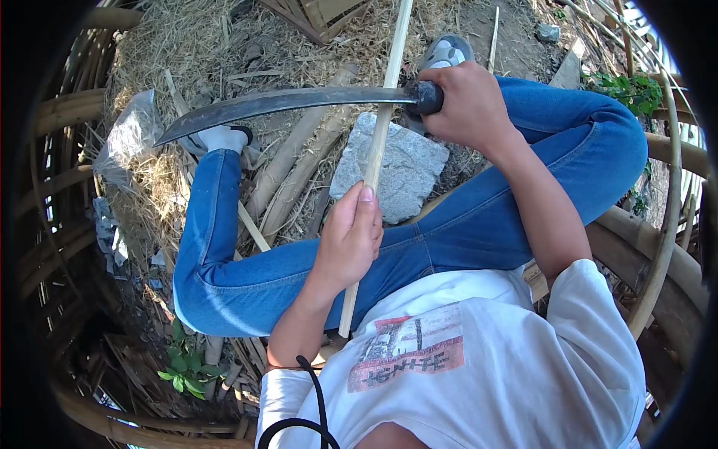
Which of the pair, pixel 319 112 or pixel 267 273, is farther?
pixel 319 112

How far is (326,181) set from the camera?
555 mm

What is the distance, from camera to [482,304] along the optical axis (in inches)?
8.56

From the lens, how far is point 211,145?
1.465 ft

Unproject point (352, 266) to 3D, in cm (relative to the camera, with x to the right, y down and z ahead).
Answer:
(-1.3, 3.4, 22.5)

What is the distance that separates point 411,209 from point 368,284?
7.23 inches

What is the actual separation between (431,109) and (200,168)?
1.648 feet

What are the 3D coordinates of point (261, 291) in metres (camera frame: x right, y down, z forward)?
(-0.161, 0.093, 0.324)

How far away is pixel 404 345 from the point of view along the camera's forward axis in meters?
0.239

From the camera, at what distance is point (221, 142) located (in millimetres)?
446

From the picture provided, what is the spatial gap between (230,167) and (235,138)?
0.085 m

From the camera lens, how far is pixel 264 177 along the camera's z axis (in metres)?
0.512

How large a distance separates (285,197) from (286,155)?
103 millimetres

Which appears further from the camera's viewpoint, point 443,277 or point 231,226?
point 231,226

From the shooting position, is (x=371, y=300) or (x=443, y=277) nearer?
(x=443, y=277)

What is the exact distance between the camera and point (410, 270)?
35.3 cm

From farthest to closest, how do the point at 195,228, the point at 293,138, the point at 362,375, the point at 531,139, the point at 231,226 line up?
the point at 293,138
the point at 231,226
the point at 195,228
the point at 531,139
the point at 362,375

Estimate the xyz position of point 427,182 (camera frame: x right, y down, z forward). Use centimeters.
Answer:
(12.4, -9.7, 44.0)

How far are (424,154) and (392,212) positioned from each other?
0.135m

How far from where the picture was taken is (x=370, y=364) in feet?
0.757

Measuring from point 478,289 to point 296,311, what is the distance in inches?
9.47

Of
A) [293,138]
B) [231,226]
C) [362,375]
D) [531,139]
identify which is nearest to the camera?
[362,375]

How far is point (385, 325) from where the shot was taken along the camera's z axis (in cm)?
30.0
